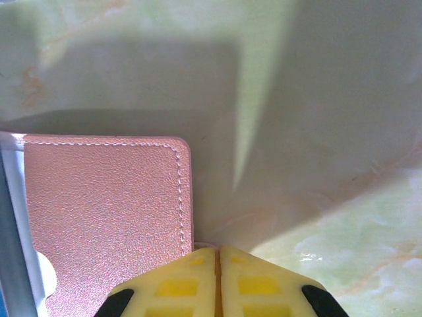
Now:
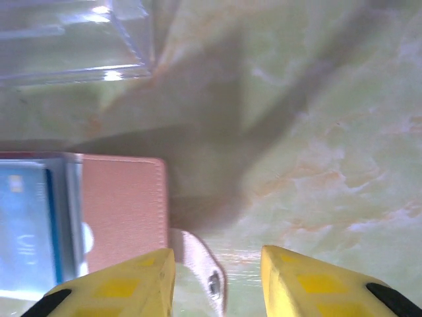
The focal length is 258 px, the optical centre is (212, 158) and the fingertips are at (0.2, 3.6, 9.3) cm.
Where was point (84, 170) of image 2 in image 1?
[28, 162]
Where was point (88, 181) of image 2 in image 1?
[37, 181]
